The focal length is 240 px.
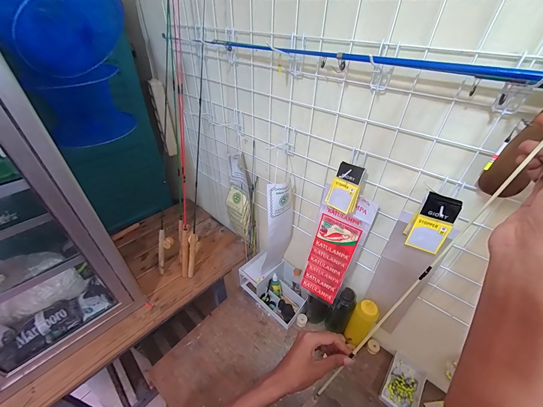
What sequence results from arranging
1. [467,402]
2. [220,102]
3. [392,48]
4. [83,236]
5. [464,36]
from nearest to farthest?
[467,402], [464,36], [392,48], [83,236], [220,102]

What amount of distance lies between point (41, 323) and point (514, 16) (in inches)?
40.13

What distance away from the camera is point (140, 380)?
0.892m

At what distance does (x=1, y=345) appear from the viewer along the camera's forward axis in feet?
1.731

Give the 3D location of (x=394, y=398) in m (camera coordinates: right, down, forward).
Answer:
(0.321, 0.509, 0.622)

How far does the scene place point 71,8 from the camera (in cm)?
45.5

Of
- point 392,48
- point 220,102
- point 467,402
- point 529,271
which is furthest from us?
point 220,102

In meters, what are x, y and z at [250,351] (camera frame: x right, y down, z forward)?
(-0.064, 0.441, 0.712)

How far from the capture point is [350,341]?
711 mm

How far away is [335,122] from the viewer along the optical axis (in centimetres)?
48.9

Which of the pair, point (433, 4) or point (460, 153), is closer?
point (433, 4)

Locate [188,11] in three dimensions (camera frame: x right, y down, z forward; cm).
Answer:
(-21.1, -48.7, 60.7)

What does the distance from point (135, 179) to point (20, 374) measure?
2.091 ft

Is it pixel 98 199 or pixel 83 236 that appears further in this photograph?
pixel 98 199

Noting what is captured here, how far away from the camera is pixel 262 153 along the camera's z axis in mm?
679

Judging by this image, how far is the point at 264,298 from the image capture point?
82.7 centimetres

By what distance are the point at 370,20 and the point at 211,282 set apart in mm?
768

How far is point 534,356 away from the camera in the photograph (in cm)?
17.5

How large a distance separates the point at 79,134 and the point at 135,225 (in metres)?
0.403

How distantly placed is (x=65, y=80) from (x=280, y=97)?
1.521 feet

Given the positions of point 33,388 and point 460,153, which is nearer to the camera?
point 460,153

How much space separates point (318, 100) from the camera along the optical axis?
1.626 feet

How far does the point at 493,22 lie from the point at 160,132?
93.5 centimetres
